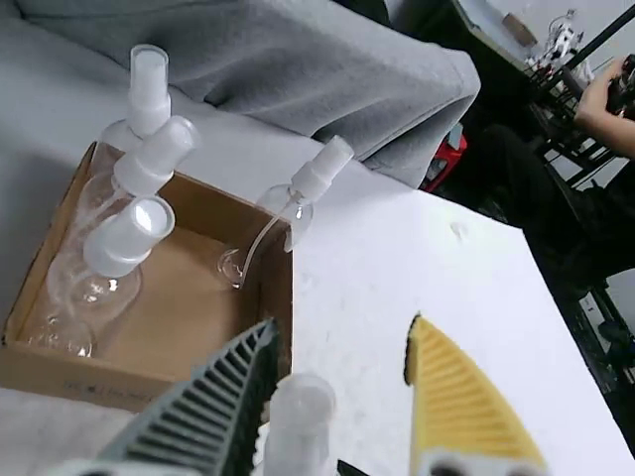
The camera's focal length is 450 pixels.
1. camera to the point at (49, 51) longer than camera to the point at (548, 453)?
Nope.
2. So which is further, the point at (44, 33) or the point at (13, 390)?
The point at (44, 33).
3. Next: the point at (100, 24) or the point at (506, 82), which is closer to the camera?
The point at (100, 24).
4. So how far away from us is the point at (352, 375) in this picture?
Around 38.0 centimetres.
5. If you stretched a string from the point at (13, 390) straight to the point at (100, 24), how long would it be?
Around 28.0 centimetres.
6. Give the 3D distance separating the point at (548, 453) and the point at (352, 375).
Around 25.1 centimetres.
